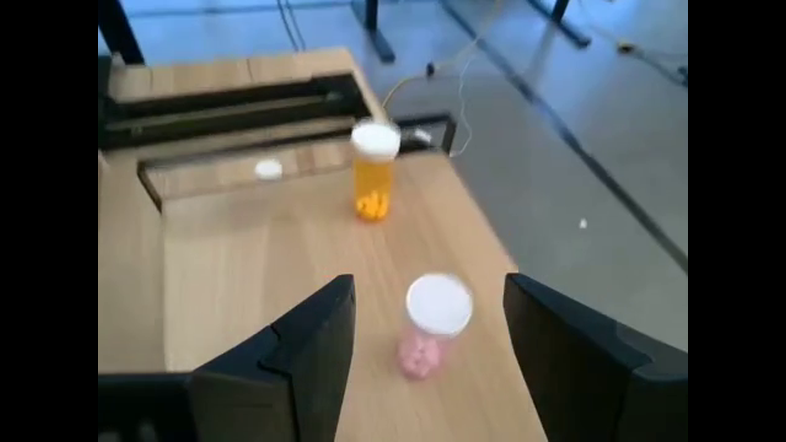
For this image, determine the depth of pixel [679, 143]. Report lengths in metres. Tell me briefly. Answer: 1.998 m or so.
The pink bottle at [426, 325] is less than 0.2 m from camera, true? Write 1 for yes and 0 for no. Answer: 1
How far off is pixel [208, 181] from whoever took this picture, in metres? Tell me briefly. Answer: Depth: 0.459 m.
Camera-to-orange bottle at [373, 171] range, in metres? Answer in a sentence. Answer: Its depth is about 0.222 m.
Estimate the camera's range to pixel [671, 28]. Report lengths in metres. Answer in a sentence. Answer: It's 2.870 m away.
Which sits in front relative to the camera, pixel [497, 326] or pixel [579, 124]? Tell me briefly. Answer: Pixel [497, 326], it seems.
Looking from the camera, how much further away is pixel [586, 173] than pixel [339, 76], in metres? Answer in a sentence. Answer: The gap is 1.209 m.
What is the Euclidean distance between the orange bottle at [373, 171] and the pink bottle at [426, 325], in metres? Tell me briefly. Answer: Around 0.102 m.
